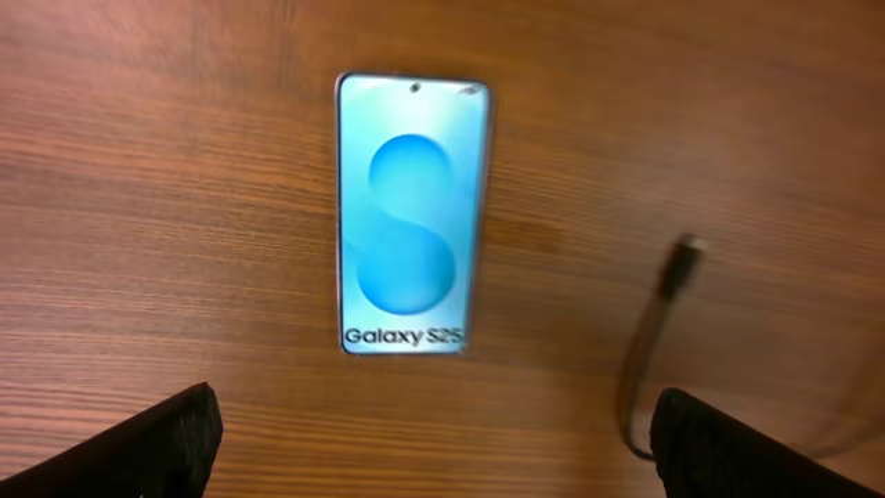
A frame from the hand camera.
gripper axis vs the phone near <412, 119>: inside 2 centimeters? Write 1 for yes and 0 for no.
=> 0
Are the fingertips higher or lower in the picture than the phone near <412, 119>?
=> lower
